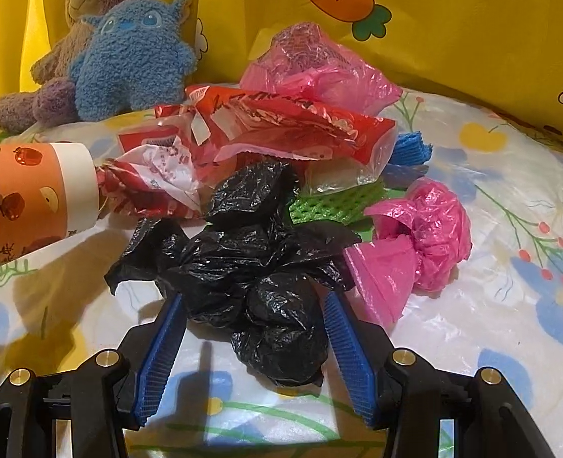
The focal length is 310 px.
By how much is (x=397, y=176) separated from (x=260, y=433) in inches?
8.90

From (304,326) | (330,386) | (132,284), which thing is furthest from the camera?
(132,284)

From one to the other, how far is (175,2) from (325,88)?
359 mm

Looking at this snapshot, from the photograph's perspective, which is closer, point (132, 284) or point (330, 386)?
point (330, 386)

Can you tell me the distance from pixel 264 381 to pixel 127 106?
16.51 inches

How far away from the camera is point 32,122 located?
1.304 feet

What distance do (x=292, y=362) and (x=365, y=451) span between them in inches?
2.27

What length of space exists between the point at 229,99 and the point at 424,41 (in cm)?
31.9

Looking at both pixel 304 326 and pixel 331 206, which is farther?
pixel 331 206

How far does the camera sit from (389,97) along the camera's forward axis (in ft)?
0.70

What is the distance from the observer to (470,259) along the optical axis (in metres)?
0.19

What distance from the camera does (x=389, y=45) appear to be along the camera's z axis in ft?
1.20

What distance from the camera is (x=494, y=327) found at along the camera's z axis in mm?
153

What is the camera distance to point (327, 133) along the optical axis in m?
0.17

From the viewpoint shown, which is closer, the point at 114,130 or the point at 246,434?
the point at 246,434

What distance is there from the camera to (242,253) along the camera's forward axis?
12.4 centimetres

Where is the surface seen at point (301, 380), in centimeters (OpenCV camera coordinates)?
(0.9, 6.4, 12.2)

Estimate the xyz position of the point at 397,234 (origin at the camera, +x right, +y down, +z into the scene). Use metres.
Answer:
(0.065, 0.003, 0.168)

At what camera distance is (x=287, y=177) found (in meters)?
0.14

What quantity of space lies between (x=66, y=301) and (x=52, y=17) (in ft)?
2.31

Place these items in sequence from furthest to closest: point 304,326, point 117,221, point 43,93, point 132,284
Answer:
point 43,93 → point 117,221 → point 132,284 → point 304,326

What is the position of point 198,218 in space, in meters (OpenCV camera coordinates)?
(-0.060, -0.007, 0.223)

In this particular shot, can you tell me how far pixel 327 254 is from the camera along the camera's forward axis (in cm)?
13.1
